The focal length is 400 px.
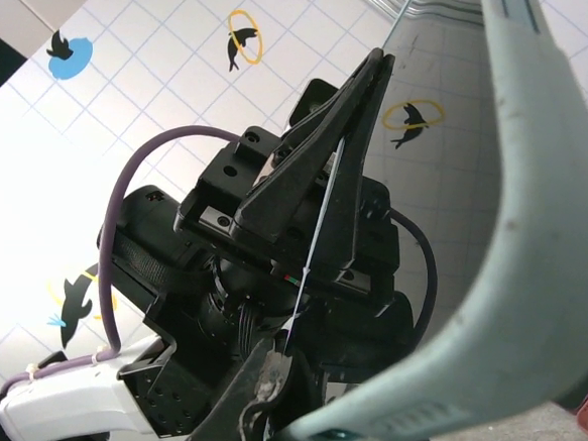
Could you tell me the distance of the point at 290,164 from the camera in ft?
0.498

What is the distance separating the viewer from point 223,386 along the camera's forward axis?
24.8cm

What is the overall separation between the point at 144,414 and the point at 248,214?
0.633ft

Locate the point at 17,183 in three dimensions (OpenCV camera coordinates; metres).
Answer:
(-0.512, -0.069, 0.728)

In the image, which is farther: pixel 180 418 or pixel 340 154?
pixel 180 418

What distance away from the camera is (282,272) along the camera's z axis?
0.173 meters

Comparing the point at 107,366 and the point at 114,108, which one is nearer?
the point at 107,366

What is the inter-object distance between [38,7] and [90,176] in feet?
5.675

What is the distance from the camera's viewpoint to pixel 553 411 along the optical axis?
41.6 cm

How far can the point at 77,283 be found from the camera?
718mm

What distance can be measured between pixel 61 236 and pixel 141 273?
589 mm

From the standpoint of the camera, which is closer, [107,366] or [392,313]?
[392,313]

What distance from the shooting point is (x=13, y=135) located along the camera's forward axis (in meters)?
0.733

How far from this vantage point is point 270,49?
2.493 ft

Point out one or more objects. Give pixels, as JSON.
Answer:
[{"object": "glossy phone", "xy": [446, 143]}, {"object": "phone case", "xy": [537, 234]}]

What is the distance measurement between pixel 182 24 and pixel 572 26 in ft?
2.162

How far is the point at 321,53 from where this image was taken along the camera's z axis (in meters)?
0.762

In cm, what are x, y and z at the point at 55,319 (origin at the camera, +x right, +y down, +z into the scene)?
(-42.9, 17.8, 71.3)
